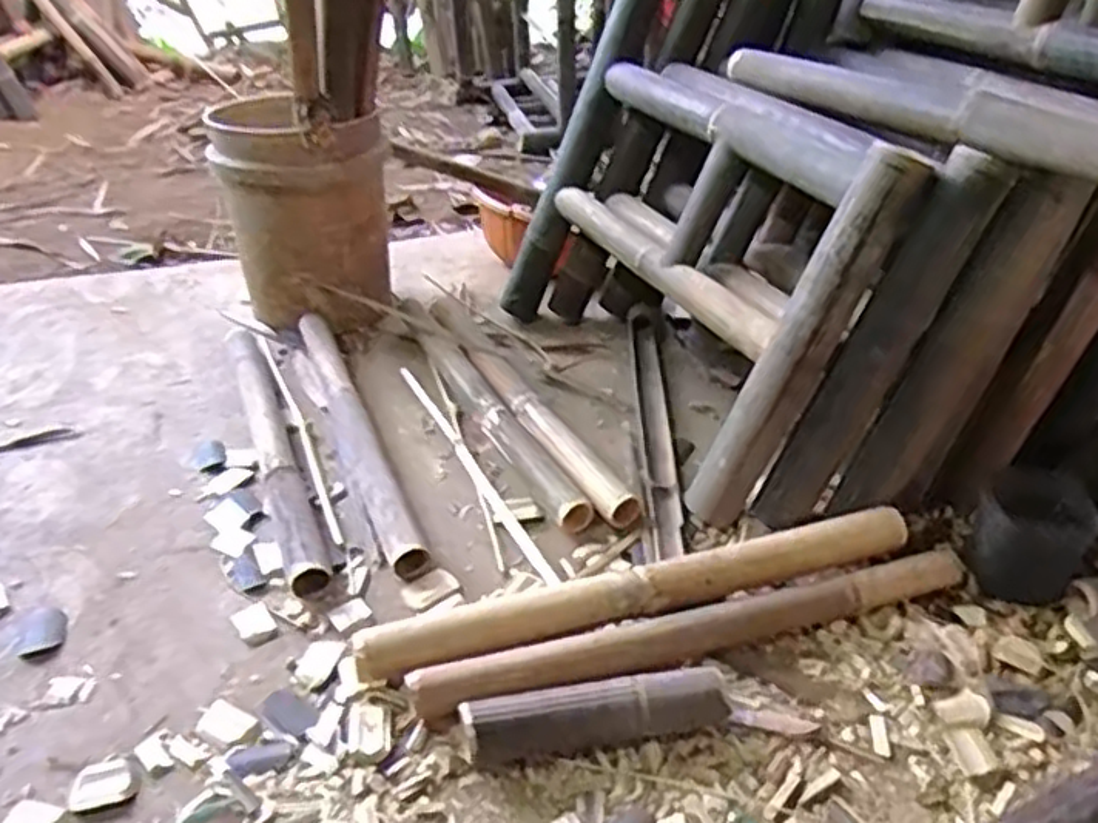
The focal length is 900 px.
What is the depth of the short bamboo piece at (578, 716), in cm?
88.8
